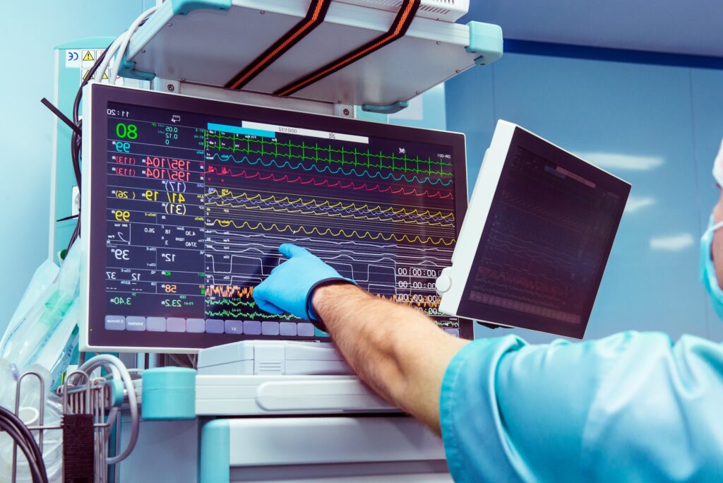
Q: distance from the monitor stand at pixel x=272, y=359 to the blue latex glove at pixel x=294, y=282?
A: Around 0.16 m.
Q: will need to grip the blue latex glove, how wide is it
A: Around 0.10 m.
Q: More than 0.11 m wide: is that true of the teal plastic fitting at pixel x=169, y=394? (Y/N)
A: N.
